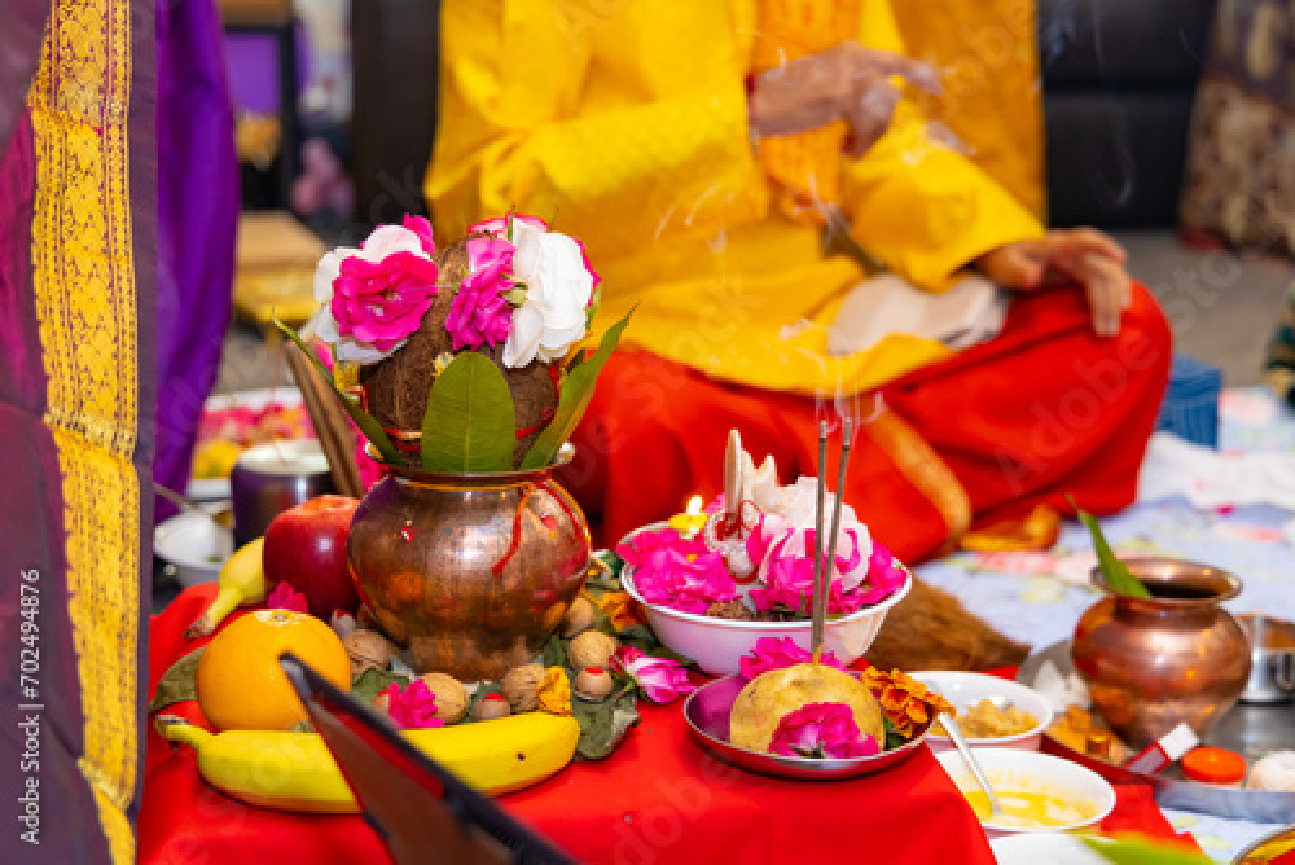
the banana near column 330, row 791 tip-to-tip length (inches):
7.7
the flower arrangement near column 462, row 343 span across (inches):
6.6
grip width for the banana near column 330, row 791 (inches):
1.7
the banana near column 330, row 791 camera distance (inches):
42.6
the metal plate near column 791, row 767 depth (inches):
43.5
